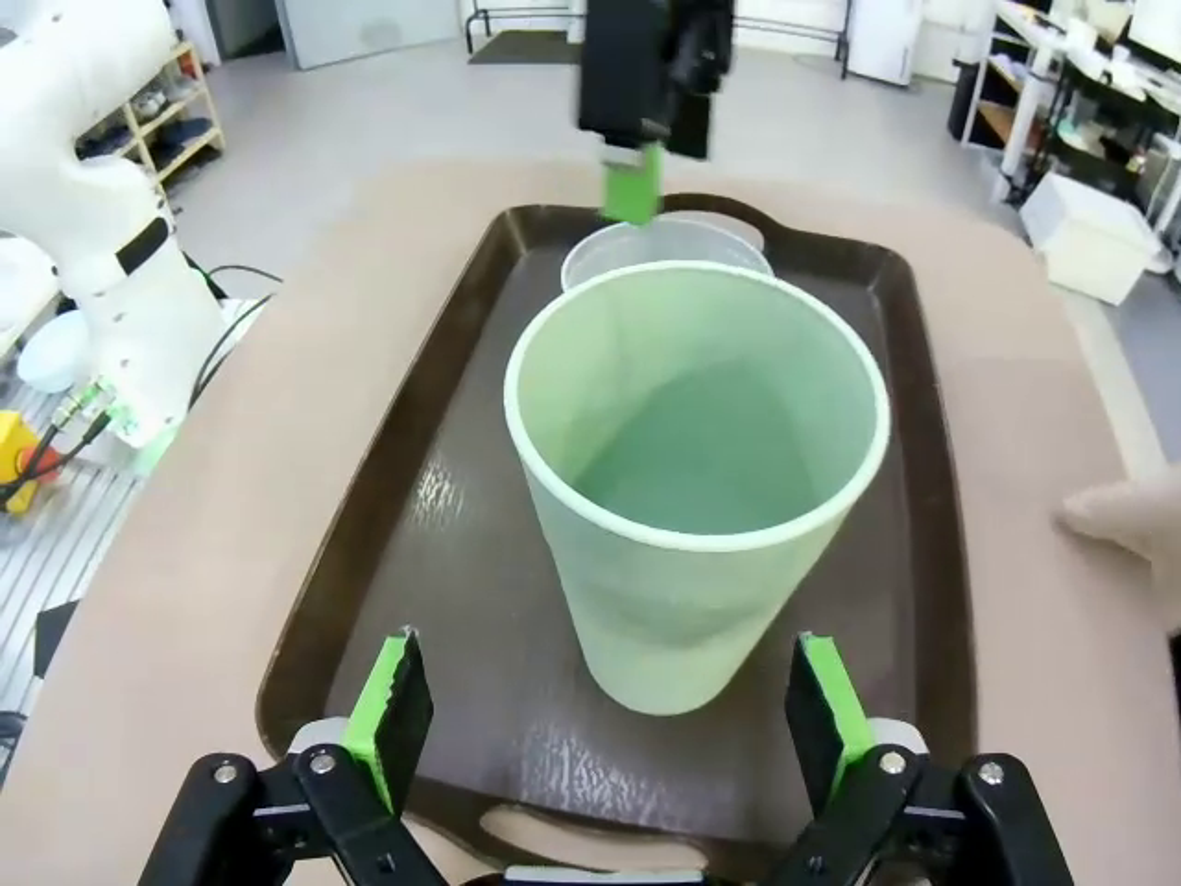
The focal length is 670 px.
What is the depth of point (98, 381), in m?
0.49
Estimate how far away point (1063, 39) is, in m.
1.63
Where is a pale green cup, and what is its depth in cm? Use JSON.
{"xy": [698, 414], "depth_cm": 21.0}
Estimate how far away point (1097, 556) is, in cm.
29.4
